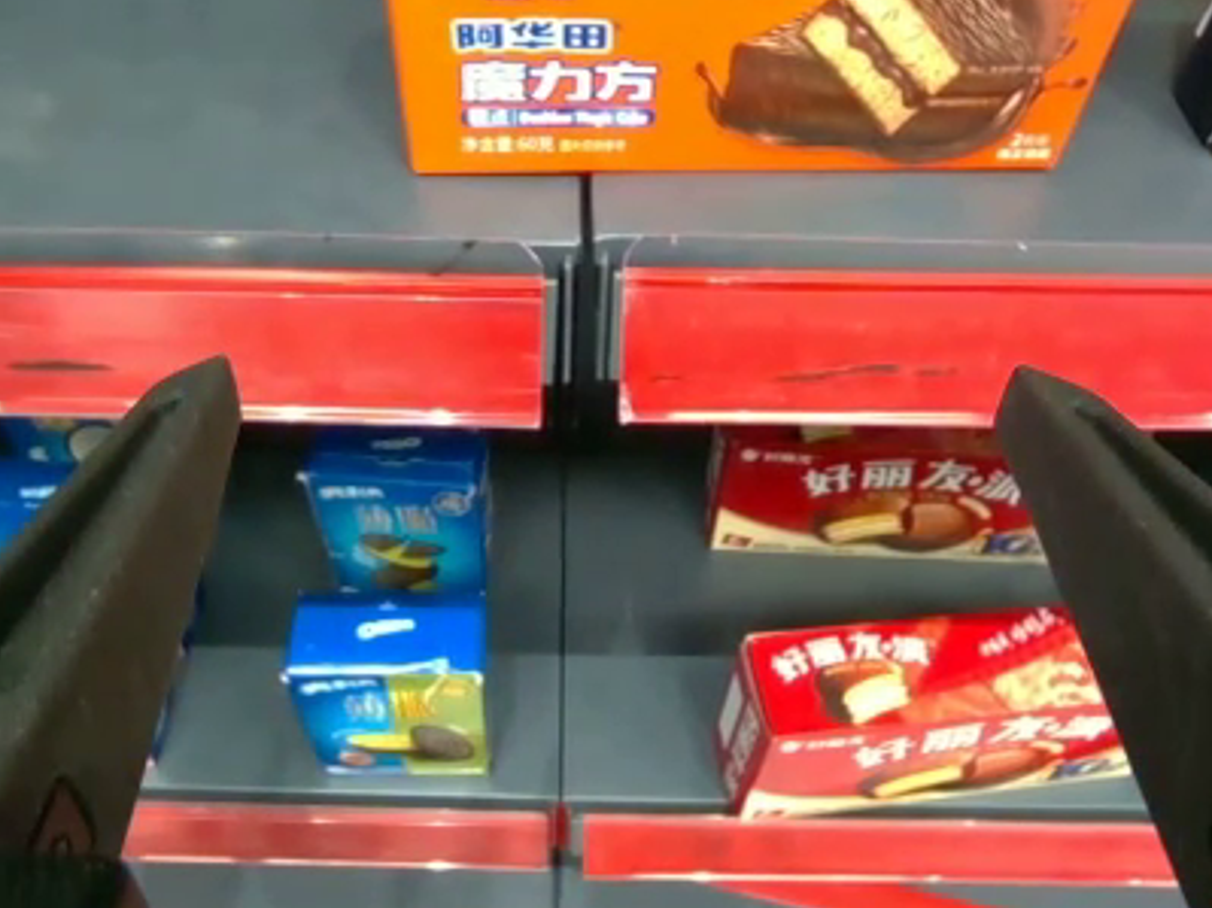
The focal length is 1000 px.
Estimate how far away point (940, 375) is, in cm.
25.3
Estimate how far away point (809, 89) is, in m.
0.246
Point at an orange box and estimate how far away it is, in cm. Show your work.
Location: (785, 16)
Opposite edges: (390, 27), (1119, 27)
Apparent size = 1119 − 390 = 729 px
Real size ≈ 17.1 cm
Depth = focal length × real size / apparent size = 1000 × 17.1 / 729 = 23.5 cm
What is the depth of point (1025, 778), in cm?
51.8
